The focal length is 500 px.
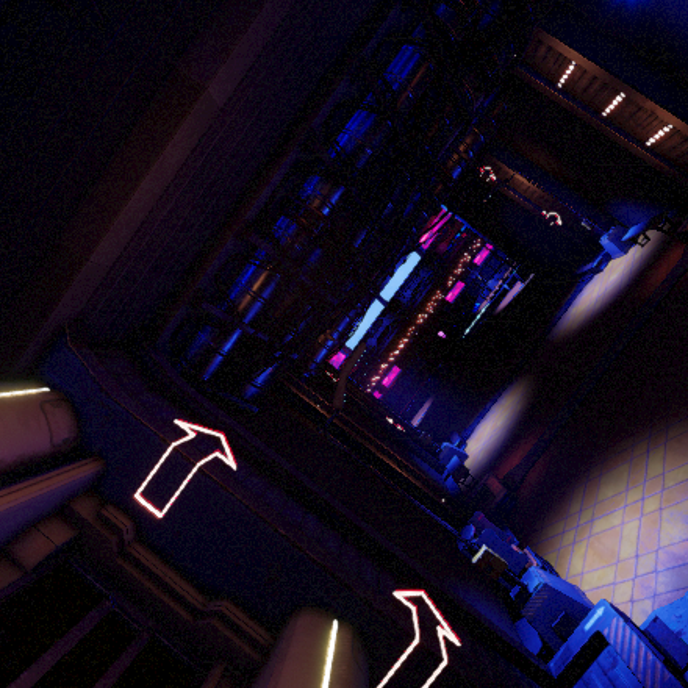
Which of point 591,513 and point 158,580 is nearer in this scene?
point 158,580

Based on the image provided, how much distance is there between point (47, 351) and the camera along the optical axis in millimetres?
6428

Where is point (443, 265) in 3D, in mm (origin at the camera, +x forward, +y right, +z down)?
(42409, 8229, -6604)

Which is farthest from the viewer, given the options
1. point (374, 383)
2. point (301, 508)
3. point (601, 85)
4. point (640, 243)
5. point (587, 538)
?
point (374, 383)

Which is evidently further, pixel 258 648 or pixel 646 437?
pixel 646 437

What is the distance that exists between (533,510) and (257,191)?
10.7 meters

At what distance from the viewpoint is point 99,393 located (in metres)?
6.37

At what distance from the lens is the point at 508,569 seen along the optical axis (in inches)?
399

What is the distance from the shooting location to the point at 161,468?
20.7ft

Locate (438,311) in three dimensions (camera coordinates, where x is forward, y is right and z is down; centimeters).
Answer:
(5601, 1037, -353)

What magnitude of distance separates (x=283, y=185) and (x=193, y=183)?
2722 mm

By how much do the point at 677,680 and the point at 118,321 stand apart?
8.97 meters

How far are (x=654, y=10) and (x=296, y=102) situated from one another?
34.9 feet

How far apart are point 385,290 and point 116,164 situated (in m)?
36.0

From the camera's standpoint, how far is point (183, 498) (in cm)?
627

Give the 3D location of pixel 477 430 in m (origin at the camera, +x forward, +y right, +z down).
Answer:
(23.21, 6.10, 4.00)

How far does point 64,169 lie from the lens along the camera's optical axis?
6189mm

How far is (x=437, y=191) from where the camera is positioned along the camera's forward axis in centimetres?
1939

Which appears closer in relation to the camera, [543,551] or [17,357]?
[17,357]

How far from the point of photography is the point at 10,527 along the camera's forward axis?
4.94 m

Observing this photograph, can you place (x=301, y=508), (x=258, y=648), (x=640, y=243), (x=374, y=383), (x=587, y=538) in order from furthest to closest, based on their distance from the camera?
(x=374, y=383) > (x=640, y=243) > (x=587, y=538) > (x=301, y=508) > (x=258, y=648)

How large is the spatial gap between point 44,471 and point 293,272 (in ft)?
17.5

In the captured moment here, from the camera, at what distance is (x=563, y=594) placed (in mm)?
8834
